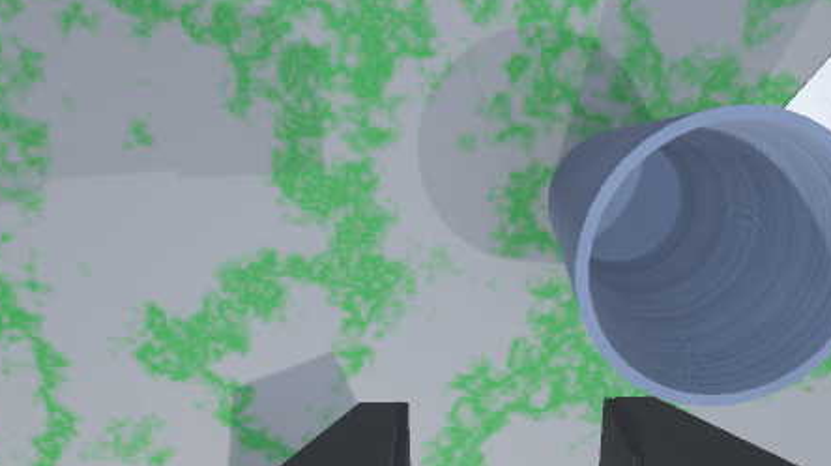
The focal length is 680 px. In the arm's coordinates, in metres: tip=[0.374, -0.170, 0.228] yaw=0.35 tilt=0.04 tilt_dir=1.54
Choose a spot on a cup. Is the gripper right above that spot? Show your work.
Cup: pixel (717, 249)
Spot straight below the gripper: (454, 228)
Offset right in the image ≈ 0.079 m
Offset up in the image ≈ -0.001 m
Image right, in the arm's axes = (cos(yaw), sin(yaw)) = (cos(0.35), sin(0.35)) = (0.939, 0.343)
Image up, in the arm's axes = (-sin(yaw), cos(yaw)) = (-0.343, 0.939)
Move = offset right · image right + offset up · image up = 0.079 · (0.939, 0.343) + (-0.001) · (-0.343, 0.939) = (0.075, 0.026) m
Target = tip + move = (0.374, -0.170) + (0.075, 0.026) = (0.449, -0.144) m
Length of the move = √(0.075² + 0.026²) = 0.079 m
Lined up (within 0.02 m)? 0.079 ≥ 0.02, so no
